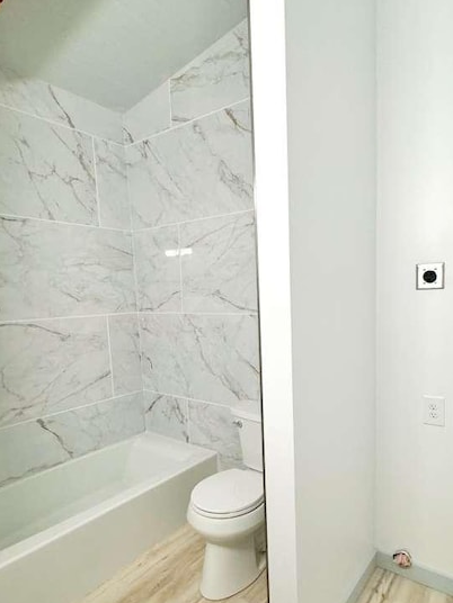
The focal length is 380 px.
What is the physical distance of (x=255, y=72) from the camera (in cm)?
113

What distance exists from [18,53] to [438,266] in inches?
86.5

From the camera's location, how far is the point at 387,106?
5.27ft

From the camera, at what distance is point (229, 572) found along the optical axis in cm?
154

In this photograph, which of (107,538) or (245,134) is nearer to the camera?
(107,538)

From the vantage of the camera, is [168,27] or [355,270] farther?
[168,27]

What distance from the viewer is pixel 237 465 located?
2.19 metres

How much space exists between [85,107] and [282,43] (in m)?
1.73

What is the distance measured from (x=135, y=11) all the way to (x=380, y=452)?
2.31 meters

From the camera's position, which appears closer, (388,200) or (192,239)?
(388,200)

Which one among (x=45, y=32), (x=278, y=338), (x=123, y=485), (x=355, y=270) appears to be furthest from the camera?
(x=123, y=485)

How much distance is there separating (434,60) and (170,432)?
7.74 ft

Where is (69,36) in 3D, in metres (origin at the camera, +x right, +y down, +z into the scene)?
(-0.74, -1.25, 2.04)

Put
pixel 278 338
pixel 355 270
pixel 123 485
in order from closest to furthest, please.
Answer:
pixel 278 338, pixel 355 270, pixel 123 485

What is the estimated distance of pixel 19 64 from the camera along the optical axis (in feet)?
6.98

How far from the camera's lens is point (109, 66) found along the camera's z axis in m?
2.24

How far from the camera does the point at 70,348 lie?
2286 millimetres

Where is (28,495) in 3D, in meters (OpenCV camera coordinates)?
(-1.06, 1.06, 2.05)

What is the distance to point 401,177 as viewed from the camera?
156 centimetres

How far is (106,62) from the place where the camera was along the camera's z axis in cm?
221

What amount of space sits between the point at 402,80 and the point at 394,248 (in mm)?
643

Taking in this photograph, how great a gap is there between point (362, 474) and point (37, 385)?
5.69 ft

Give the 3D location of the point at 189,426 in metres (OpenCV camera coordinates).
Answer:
(-0.23, 0.82, 2.41)
